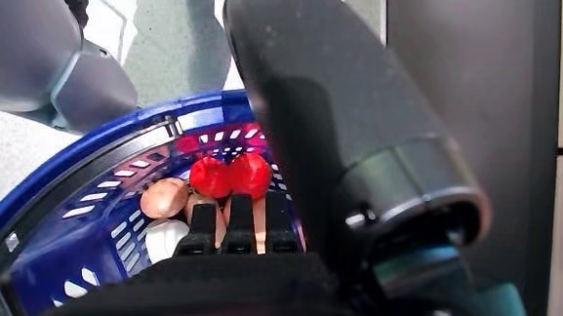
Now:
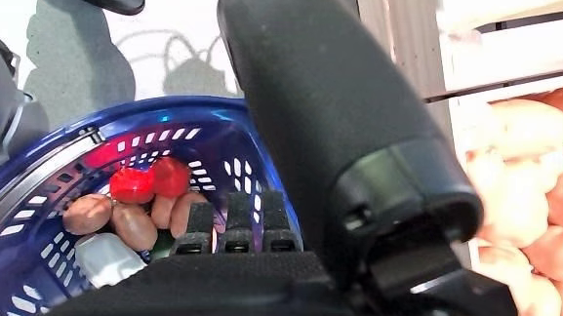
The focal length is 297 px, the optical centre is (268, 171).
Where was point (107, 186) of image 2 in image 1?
[188, 172]
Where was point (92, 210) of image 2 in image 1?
[169, 195]
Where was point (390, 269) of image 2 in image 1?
on the gripper
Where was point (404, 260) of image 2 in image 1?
on the gripper
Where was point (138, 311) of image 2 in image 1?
on the gripper
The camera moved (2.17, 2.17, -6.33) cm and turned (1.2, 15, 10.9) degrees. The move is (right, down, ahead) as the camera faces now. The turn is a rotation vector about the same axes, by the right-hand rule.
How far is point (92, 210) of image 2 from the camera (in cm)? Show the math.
Match in image 1: (169, 195)
Lens distortion: small
Corrected for the turn = (169, 195) rotated by (-1.2, -15, -10.9) degrees = (80, 234)
Shift in y = 234 - 210 = 24 px
Pixels from centre = 234 - 171 = 63 px
Depth = (focal length * move down - pixels from centre * move ahead) / shift = (297 * 2.17 - 63 * (-6.33)) / 24 = (644.49 - (-398.79)) / 24 = 1043.28 / 24 = 43.5 cm
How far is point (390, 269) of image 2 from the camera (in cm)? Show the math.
Match in image 1: it moves with the camera, so can't triangulate
Depth ≈ 5.4 cm
